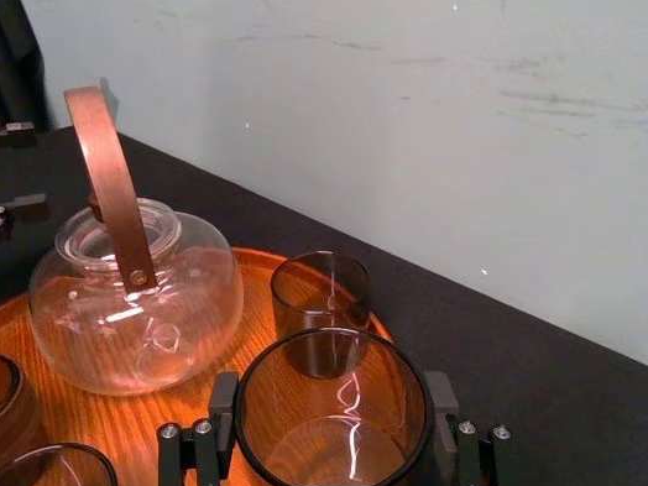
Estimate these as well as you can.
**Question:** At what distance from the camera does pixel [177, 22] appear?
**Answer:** Pixel [177, 22] lies at roughly 56cm from the camera.

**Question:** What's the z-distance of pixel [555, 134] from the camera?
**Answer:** Seen from the camera, pixel [555, 134] lies at a depth of 32cm.

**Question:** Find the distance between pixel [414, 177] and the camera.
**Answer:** The distance between the lens and pixel [414, 177] is 42cm.

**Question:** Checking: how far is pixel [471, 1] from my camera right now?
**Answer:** Pixel [471, 1] sits 32cm from the camera.

